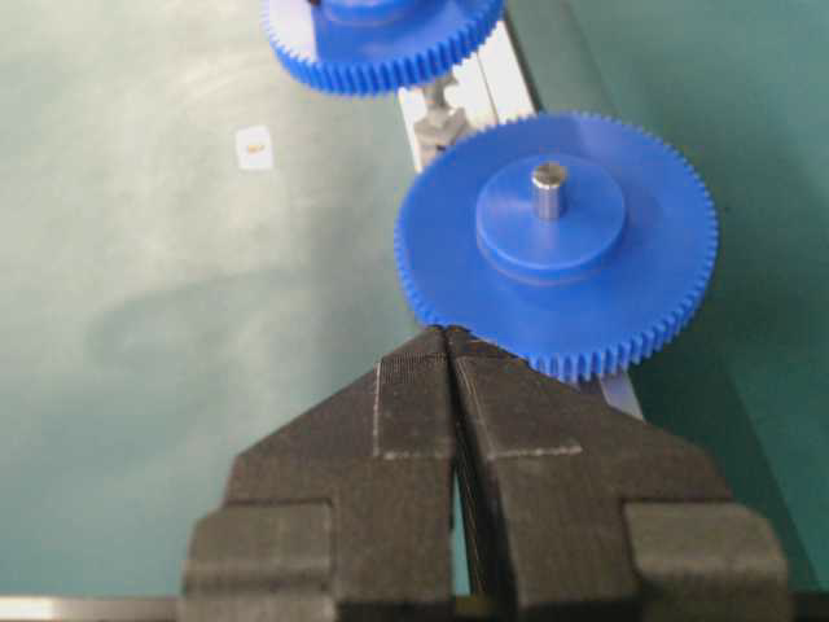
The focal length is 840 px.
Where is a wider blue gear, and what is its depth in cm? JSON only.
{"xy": [557, 246], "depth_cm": 30.0}
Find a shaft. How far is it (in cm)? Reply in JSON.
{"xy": [446, 95], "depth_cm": 40.7}
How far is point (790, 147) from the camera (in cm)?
38.1
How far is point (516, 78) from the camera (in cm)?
40.8
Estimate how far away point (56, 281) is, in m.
0.406
